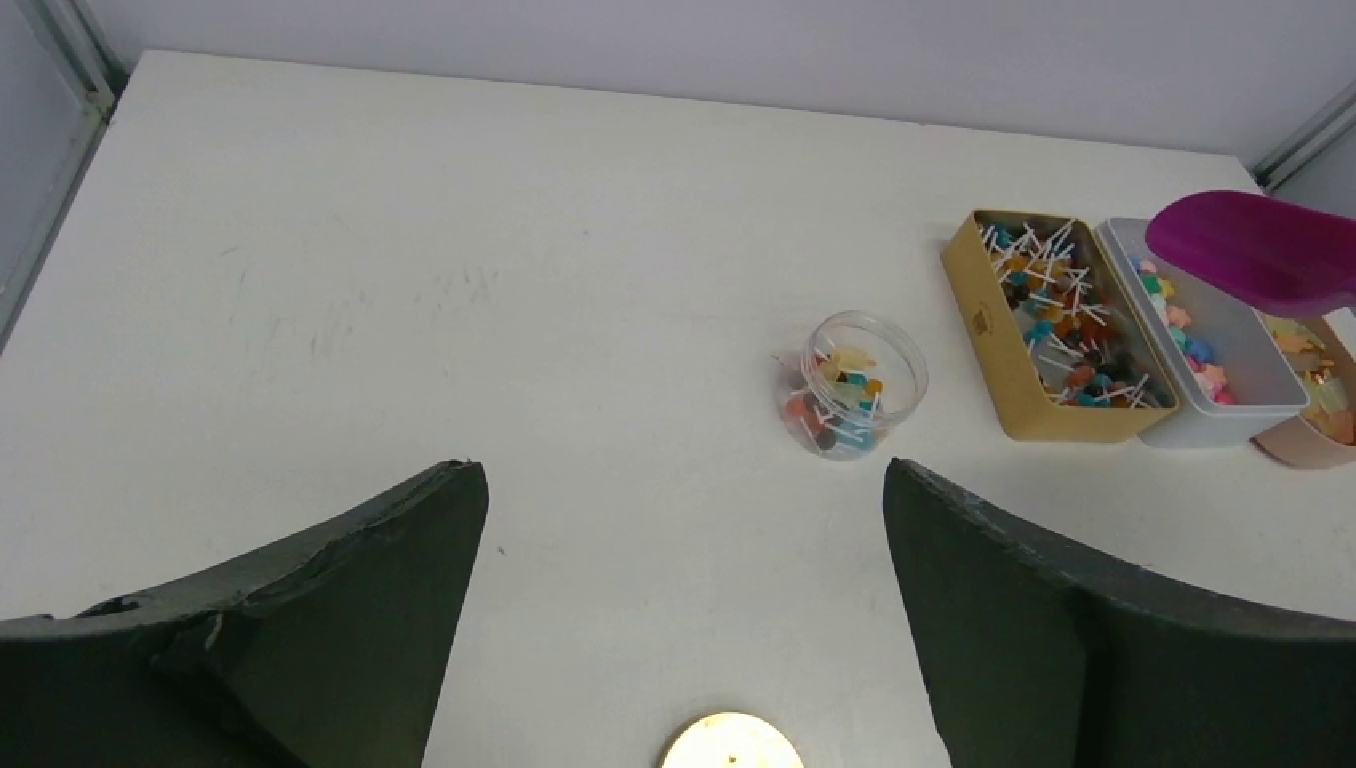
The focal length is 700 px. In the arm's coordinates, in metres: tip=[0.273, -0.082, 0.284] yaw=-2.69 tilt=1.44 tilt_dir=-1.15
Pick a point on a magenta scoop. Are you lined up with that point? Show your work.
Magenta scoop: at (1268, 248)
Where the gripper would land if it went straight down: (583, 683)
Gap right in the picture ≈ 0.365 m
Gap up in the picture ≈ 0.220 m
Picture right, in the arm's axes = (cos(yaw), sin(yaw)) = (cos(-2.69), sin(-2.69)) = (-0.900, -0.436)
Picture up, in the arm's axes = (-sin(yaw), cos(yaw)) = (0.436, -0.900)
Move = gap right · picture right + gap up · picture up = 0.365 · (-0.900, -0.436) + 0.220 · (0.436, -0.900) = (-0.233, -0.357) m
Goal = tip + move = (0.273, -0.082) + (-0.233, -0.357) = (0.040, -0.439) m
Length of the move = √((-0.233)² + (-0.357)²) = 0.426 m
Lined up (within 0.02 m)? 0.426 ≥ 0.02, so no
